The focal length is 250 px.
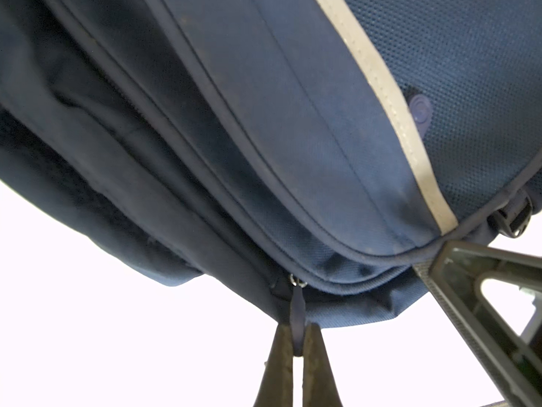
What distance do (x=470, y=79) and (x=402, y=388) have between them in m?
0.285

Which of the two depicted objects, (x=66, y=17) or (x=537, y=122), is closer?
(x=66, y=17)

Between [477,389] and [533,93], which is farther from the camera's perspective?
[477,389]

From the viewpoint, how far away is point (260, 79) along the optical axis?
79 millimetres

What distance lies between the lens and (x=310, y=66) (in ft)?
0.261

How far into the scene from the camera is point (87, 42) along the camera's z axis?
0.081 m

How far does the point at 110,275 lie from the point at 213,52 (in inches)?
6.48

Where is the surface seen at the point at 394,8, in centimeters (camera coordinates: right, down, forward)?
(4.4, -6.4, 8.1)

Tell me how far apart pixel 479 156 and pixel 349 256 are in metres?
0.075

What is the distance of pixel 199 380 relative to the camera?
21.4cm

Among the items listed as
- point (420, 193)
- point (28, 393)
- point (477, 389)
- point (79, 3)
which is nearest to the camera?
point (79, 3)

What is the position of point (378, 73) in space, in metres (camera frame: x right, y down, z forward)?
(0.039, -0.043, 0.083)

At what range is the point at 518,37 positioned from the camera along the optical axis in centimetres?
9.7

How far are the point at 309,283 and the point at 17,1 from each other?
0.440ft

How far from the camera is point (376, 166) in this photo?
0.093m

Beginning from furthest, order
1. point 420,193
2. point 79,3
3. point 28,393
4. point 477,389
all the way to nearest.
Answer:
point 477,389 → point 28,393 → point 420,193 → point 79,3

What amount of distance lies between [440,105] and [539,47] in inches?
2.59

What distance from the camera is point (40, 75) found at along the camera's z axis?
0.082m

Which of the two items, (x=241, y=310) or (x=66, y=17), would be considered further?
(x=241, y=310)

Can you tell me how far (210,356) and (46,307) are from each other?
4.49 inches

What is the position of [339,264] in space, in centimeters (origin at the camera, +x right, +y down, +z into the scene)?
(3.4, 2.8, 11.8)

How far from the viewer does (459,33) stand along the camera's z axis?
0.290 feet

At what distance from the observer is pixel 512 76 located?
0.100 m
